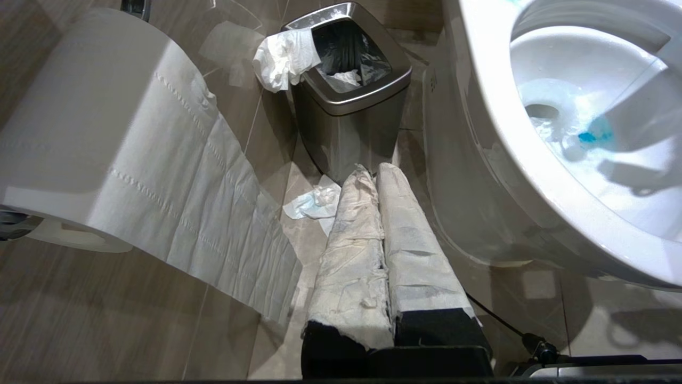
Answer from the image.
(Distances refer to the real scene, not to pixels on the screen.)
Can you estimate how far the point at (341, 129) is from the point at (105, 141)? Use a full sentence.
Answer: The estimated distance from the point at (341, 129) to the point at (105, 141) is 0.496 m.
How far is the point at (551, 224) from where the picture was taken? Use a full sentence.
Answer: Seen from the camera, the point at (551, 224) lies at a depth of 0.359 m.
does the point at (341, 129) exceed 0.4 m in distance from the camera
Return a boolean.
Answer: True
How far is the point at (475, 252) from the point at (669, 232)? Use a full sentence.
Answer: The distance separating the point at (475, 252) and the point at (669, 232) is roughly 0.371 m.
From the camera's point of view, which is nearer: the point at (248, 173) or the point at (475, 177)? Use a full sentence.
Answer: In the comparison between the point at (248, 173) and the point at (475, 177), the closer to the camera is the point at (248, 173).
